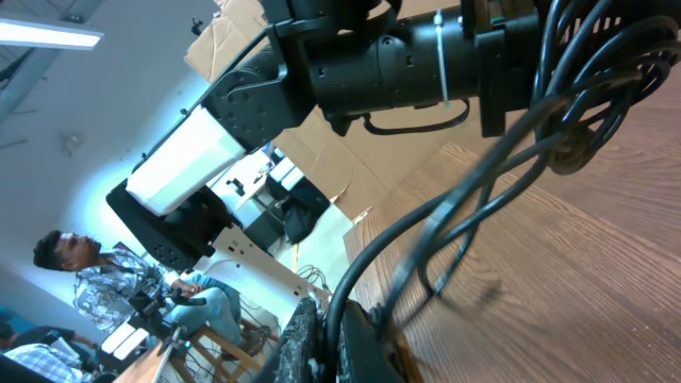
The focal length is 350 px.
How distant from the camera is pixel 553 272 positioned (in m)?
0.48

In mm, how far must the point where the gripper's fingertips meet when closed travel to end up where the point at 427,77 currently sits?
159

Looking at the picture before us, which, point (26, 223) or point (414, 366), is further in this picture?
point (26, 223)

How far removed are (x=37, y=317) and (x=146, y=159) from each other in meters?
5.58

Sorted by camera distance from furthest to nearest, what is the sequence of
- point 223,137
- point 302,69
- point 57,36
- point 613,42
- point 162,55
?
point 162,55, point 57,36, point 223,137, point 302,69, point 613,42

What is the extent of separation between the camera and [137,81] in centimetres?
382.1

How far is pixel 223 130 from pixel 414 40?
159 millimetres

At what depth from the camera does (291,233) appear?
11.134 ft

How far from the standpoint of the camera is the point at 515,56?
0.17 metres

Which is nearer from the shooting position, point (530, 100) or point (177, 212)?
point (530, 100)

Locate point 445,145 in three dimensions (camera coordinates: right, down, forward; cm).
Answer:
(31.1, -12.8, 99.9)

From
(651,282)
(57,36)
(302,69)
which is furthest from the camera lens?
(57,36)

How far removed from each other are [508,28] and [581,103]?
0.05m

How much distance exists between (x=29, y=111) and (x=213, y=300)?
11.785 ft

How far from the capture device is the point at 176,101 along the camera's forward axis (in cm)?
393.4

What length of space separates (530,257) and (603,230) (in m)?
0.10

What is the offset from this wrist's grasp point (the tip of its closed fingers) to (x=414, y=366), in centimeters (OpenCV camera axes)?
(12.0, 24.1, 44.0)

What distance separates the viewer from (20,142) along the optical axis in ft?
12.51

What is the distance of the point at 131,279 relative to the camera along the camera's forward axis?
2.01 meters

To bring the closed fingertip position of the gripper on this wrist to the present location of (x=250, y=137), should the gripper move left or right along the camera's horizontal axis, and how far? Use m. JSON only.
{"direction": "left", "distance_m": 0.068}

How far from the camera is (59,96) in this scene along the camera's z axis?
3.74 meters

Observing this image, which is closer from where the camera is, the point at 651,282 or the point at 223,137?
the point at 223,137

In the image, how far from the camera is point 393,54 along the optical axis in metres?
0.21

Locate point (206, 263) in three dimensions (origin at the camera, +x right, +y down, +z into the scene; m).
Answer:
(-0.164, 0.092, 0.431)

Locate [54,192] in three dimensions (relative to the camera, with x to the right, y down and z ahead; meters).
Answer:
(-3.311, 0.029, 4.004)

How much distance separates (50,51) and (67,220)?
1.91m

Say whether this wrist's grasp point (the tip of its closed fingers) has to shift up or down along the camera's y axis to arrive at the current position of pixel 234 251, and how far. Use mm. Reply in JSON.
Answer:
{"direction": "down", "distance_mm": 44}
